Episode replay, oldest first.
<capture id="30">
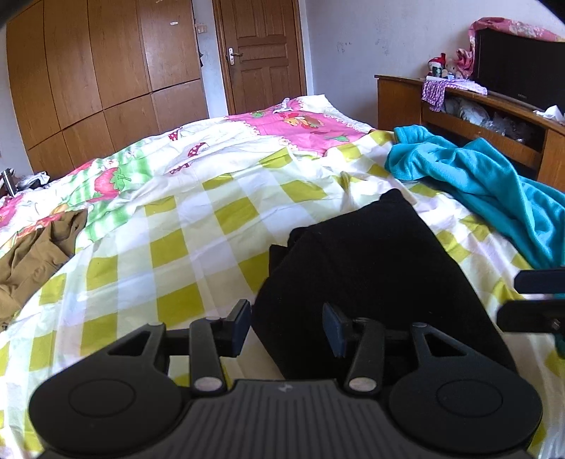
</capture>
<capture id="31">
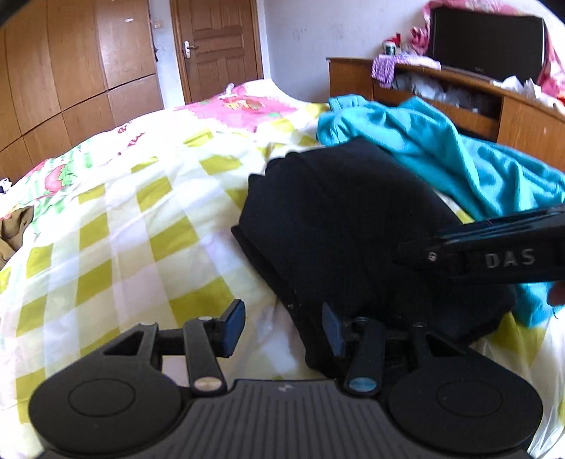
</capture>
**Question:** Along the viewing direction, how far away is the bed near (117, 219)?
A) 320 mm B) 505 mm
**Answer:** A)

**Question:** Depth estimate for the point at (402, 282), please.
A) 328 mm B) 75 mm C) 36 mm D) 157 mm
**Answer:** D)

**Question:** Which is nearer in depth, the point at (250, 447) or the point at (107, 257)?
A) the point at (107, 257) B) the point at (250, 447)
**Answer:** B)

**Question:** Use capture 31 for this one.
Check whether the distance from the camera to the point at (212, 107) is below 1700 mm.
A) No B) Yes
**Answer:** B)

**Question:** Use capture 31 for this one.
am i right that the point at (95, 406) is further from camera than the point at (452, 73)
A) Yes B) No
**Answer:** B)

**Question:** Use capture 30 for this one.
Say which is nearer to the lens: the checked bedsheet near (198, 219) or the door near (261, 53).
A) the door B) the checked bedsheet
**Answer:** B)

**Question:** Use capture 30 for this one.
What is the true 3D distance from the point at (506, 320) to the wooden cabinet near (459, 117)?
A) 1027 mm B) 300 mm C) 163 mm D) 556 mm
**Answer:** A)

